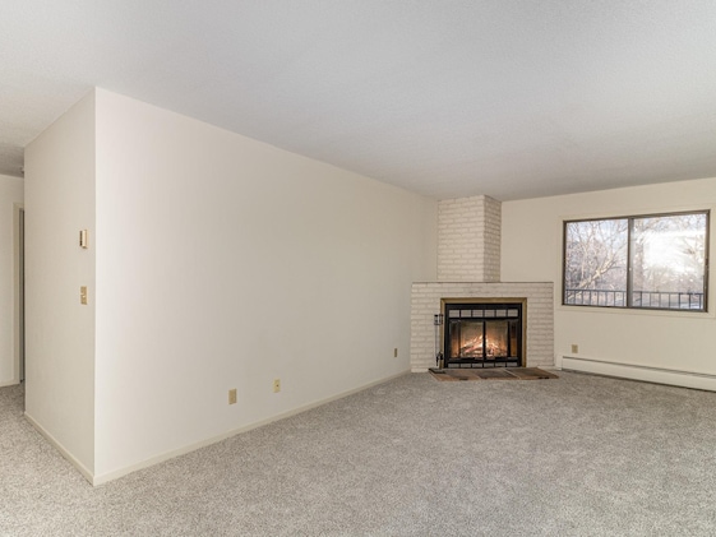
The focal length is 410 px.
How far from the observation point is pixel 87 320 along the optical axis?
2.49 m

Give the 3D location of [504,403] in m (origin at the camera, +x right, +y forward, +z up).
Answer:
(1.45, 4.18, -1.34)

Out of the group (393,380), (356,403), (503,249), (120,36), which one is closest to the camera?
(120,36)

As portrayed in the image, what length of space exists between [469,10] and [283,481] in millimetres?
2653

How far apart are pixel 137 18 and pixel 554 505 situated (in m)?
3.20

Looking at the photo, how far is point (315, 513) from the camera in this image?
2.20m

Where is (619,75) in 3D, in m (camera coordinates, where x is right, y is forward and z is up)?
(1.42, 2.32, 1.05)

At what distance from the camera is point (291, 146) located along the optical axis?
11.6 feet

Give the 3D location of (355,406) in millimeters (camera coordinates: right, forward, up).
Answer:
(-30, 4007, -1330)

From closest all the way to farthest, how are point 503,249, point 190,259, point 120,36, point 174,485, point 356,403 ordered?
1. point 120,36
2. point 174,485
3. point 190,259
4. point 356,403
5. point 503,249

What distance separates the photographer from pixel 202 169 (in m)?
2.99

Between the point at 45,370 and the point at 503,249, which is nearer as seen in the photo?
the point at 45,370

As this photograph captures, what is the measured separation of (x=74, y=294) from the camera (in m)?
2.64

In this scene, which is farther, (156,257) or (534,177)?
(534,177)

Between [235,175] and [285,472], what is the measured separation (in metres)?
2.19

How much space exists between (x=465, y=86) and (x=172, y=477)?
2.94 m

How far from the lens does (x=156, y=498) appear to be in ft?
7.52

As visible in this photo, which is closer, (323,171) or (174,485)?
(174,485)

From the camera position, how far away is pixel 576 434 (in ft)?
11.2

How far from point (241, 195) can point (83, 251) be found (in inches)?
46.9

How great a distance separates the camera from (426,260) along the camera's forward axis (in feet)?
19.1

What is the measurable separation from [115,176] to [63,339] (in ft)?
4.02

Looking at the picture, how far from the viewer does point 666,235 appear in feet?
17.1
